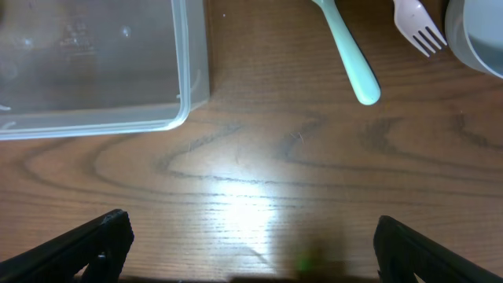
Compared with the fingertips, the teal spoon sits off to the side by 11.0 cm to the right.
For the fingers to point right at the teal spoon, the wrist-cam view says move up.
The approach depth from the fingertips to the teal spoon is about 16.9 cm.
